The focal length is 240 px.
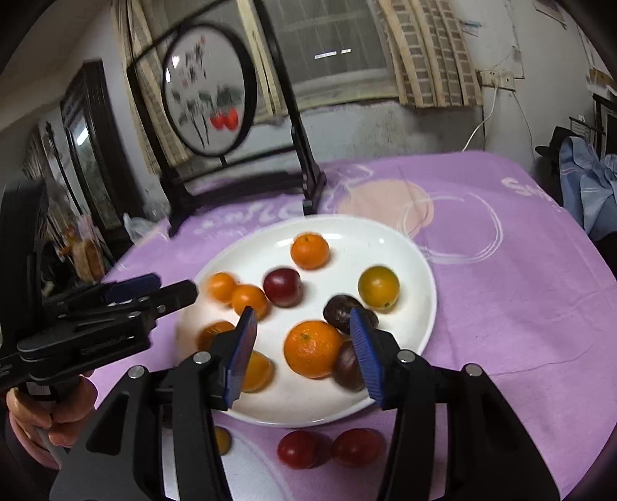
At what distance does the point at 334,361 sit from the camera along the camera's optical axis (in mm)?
153

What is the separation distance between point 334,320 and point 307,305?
0.066 m

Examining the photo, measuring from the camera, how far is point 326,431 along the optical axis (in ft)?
0.443

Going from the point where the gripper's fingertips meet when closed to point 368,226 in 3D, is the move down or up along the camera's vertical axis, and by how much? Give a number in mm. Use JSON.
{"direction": "up", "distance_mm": 66}

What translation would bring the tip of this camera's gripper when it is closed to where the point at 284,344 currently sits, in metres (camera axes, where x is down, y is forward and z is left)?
(0.033, 0.037, 0.017)

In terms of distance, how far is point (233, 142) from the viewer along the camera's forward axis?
15.31 inches

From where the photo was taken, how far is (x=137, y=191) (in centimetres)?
130.9

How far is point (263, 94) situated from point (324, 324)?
3.386 ft

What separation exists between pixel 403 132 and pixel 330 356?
0.990 m

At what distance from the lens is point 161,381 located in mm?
65

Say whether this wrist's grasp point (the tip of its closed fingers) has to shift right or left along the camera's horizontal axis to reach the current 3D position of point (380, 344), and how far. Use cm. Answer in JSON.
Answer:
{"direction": "right", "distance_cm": 2.8}

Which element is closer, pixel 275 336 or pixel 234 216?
pixel 275 336

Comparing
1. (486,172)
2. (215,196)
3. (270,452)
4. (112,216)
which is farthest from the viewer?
(112,216)

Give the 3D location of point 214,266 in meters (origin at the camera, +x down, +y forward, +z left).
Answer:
(0.018, 0.284, 0.115)

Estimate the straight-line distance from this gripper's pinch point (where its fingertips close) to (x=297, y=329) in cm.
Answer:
4.4

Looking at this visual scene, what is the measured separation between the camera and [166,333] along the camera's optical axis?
0.831 feet

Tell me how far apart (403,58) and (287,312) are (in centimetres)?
80.7

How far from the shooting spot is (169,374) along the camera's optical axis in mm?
69

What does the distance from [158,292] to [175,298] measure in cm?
1.3

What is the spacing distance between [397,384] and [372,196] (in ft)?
1.096

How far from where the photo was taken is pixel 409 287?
20.7 cm

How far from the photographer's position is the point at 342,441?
0.112 m

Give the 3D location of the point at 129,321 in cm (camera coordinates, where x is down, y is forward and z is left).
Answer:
(3.5, 9.0, 8.8)

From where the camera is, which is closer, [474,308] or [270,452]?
[270,452]

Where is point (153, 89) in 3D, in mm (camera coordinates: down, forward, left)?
(-807, 789, 757)

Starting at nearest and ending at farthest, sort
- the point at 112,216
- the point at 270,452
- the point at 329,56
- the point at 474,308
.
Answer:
the point at 270,452 → the point at 474,308 → the point at 329,56 → the point at 112,216

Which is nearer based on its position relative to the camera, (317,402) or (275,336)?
(317,402)
